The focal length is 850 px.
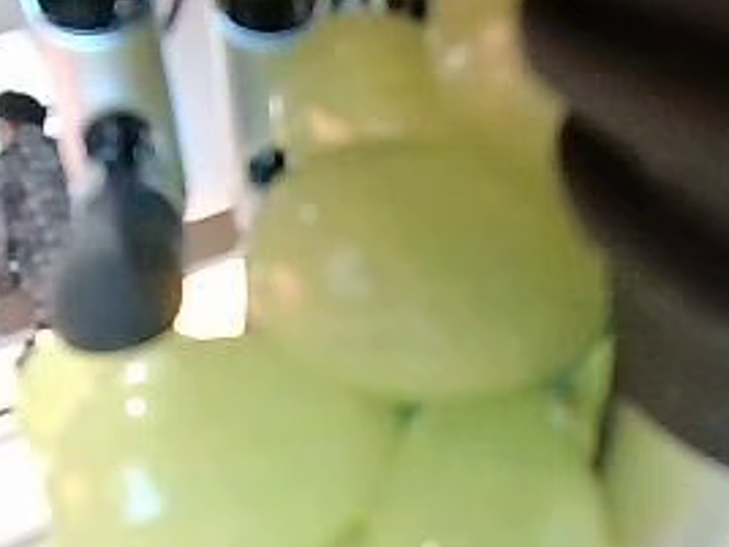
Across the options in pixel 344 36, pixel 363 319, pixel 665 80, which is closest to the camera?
pixel 665 80

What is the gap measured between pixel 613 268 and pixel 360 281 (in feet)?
0.076

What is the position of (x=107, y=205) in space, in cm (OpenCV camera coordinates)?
(-3.3, -0.8, 11.1)

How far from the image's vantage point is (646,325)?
68mm

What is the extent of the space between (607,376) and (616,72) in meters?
0.032

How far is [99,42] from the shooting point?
0.108 meters

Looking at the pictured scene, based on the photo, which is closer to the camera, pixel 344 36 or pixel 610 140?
pixel 610 140

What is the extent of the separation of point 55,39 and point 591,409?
0.078m

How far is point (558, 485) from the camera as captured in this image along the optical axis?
79 millimetres

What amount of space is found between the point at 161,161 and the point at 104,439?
4.7 cm

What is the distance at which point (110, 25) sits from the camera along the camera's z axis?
10.7 cm

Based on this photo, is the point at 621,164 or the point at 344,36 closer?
the point at 621,164

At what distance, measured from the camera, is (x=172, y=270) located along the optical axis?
11.0cm

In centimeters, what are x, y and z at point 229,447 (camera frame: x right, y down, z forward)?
(-1.3, 1.7, 8.1)

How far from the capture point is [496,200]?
0.272 feet

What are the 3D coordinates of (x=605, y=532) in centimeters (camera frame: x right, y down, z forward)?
(2.3, 2.5, 8.0)

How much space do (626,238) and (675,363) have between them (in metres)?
0.011

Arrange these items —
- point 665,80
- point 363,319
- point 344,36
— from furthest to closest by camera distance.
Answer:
1. point 344,36
2. point 363,319
3. point 665,80

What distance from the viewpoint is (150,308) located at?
0.104m

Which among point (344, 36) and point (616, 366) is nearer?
point (616, 366)

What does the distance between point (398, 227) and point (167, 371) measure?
0.028 meters

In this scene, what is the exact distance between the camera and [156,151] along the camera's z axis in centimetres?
11.7

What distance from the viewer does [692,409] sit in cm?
6.8
